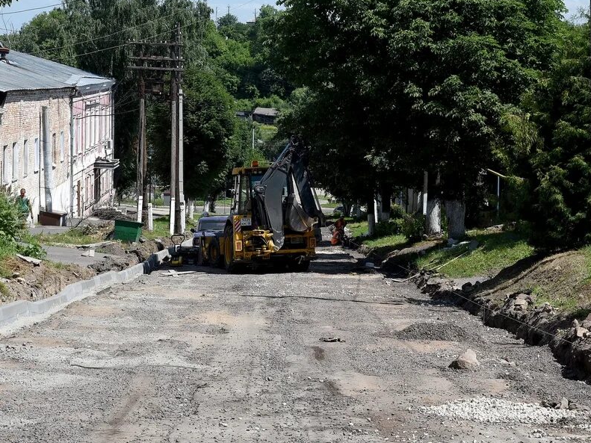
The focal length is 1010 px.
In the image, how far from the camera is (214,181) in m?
61.9

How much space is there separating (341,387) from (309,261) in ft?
63.7

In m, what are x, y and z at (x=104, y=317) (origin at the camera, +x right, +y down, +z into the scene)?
(-2.99, 1.52, 15.88)

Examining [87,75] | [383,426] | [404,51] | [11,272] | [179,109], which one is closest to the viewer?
[383,426]

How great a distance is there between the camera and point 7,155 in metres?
36.1

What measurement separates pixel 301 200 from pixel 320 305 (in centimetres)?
868

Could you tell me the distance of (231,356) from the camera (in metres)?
12.4

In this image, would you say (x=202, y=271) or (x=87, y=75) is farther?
(x=87, y=75)

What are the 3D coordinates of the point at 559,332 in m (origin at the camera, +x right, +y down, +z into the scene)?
(3.63, 1.53, 13.79)

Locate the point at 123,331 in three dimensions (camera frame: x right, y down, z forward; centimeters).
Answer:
(-246, 157, 1445)

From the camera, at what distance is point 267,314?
17257mm

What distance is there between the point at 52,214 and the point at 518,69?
2115cm

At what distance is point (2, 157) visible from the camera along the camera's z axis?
116 feet

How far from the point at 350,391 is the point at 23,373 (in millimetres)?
3468

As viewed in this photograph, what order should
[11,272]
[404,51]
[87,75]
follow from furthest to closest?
[87,75] > [404,51] > [11,272]

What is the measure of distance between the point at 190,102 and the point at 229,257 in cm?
3066

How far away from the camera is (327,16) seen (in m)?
30.2

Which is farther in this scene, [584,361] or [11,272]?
[11,272]

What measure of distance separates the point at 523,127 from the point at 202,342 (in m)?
9.27

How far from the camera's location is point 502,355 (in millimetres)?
13016

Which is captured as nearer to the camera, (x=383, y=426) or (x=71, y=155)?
(x=383, y=426)

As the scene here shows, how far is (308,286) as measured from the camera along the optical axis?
2347 cm

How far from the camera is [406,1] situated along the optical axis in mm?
27154
